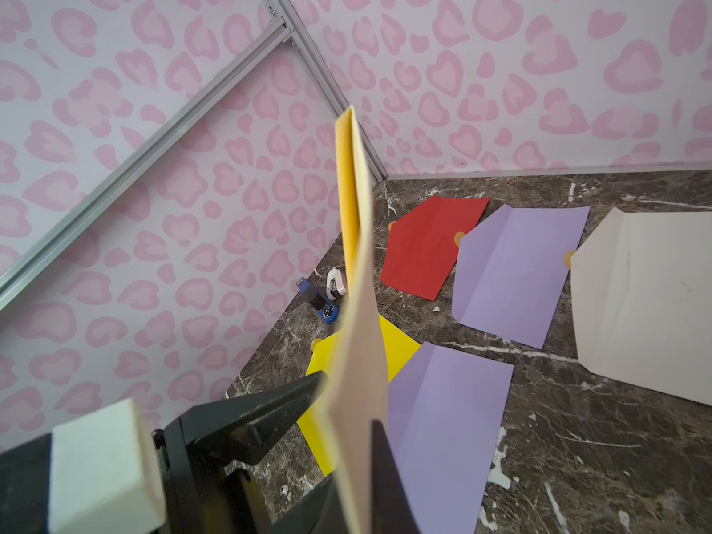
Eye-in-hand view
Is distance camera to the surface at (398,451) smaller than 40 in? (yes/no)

yes

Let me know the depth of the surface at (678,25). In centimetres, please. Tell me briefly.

The camera is separated from the surface at (678,25) by 32.1 cm.

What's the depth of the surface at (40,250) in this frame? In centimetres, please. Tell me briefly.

Along the camera's viewing axis, the surface at (40,250) is 46.6 cm out.

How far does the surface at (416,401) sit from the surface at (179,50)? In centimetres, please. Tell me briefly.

The distance separating the surface at (179,50) and the surface at (416,401) is roughly 68.9 cm.

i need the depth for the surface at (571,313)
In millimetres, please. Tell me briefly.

In this image, the depth of the surface at (571,313) is roughly 362 mm.

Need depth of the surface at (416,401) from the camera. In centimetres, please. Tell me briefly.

The estimated depth of the surface at (416,401) from the camera is 40.9 cm.

